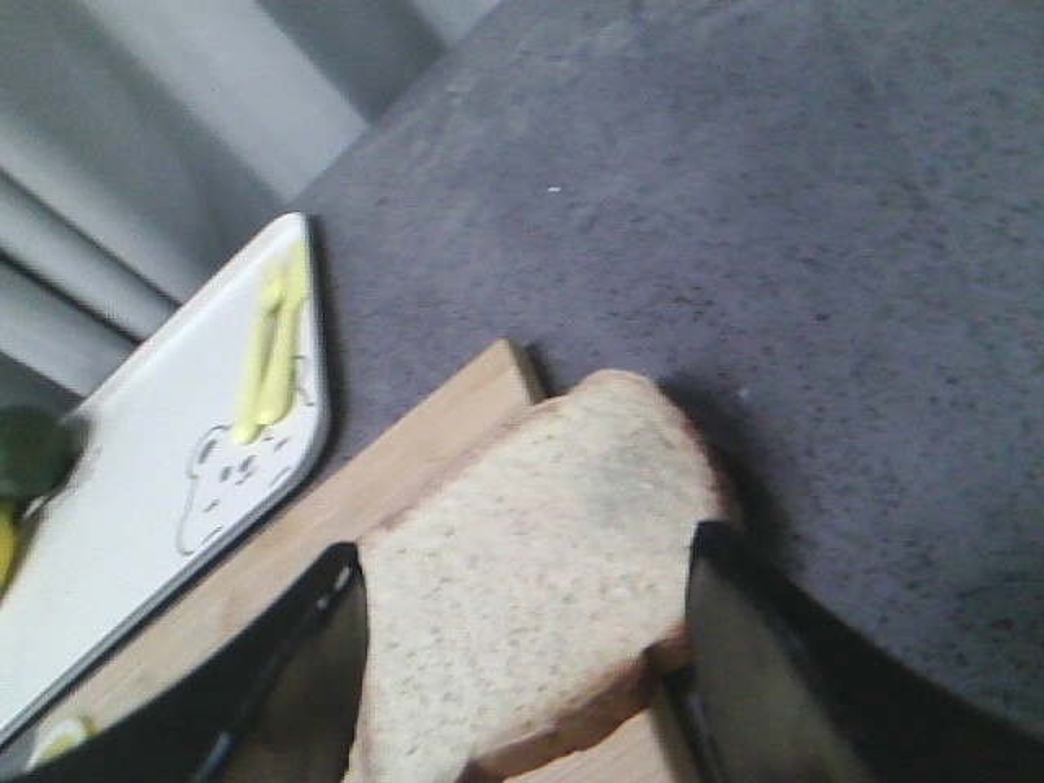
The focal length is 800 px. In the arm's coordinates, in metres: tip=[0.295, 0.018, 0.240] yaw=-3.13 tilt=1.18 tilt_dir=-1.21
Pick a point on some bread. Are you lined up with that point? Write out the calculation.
Bread: at (527, 586)
Spot straight below the gripper: (886, 771)
Error right in the image ~ -0.078 m
Error up in the image ~ 0.057 m
Image right, in the arm's axes = (cos(yaw), sin(yaw)) = (cos(-3.13), sin(-3.13)) = (-1.000, -0.012)
Image up, in the arm's axes = (-sin(yaw), cos(yaw)) = (0.012, -1.000)
Move = error right * image right + error up * image up = -0.078 * (-1.000, -0.012) + 0.057 * (0.012, -1.000) = (0.079, -0.056) m
Target = tip + move = (0.295, 0.018) + (0.079, -0.056) = (0.374, -0.038) m
Length of the move = sqrt(0.079**2 + (-0.056)**2) = 0.097 m
Lined up (within 0.02 m)? 0.097 >= 0.02, so no
